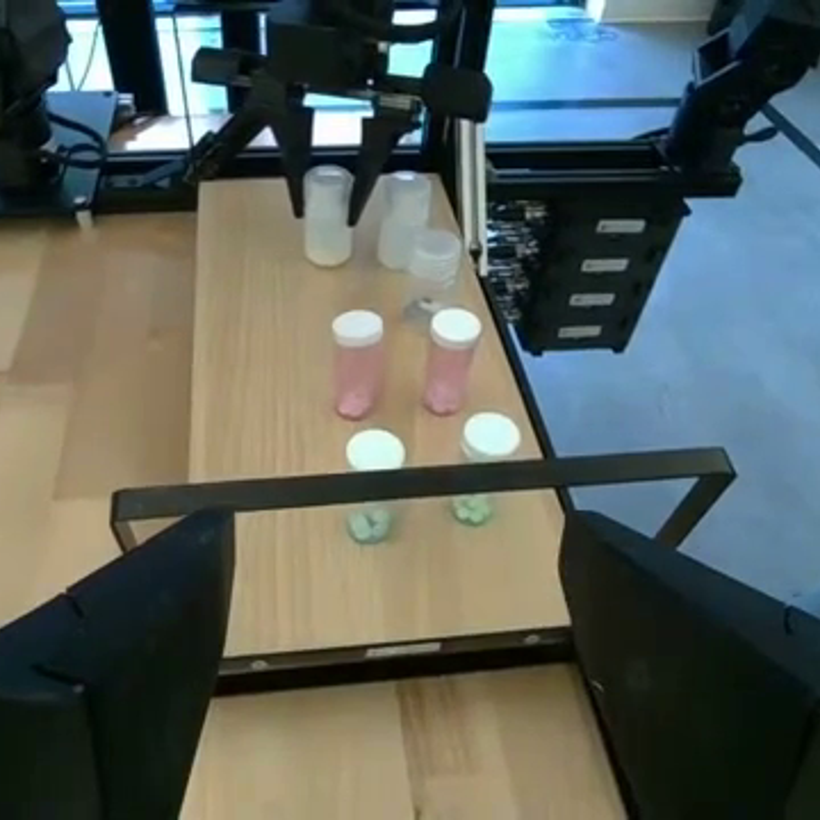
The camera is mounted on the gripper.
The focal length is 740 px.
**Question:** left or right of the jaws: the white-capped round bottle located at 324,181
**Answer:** Left.

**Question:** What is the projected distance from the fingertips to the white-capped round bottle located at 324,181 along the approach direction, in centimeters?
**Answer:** 43.0 centimeters.

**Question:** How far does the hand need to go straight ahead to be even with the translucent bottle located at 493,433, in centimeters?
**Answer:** 22.6 centimeters.

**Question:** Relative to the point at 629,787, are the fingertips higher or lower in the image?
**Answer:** Higher.

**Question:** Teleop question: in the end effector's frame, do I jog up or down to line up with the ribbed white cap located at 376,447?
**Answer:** Down.

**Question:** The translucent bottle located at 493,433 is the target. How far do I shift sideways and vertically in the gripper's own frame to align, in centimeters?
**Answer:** Right: 6.3 centimeters and down: 7.0 centimeters.

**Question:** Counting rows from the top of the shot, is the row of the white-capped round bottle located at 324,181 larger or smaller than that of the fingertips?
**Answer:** Smaller.

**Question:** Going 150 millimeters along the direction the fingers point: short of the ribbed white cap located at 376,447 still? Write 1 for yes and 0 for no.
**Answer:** 1

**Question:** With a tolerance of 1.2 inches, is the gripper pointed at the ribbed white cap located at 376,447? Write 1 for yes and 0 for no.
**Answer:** 0

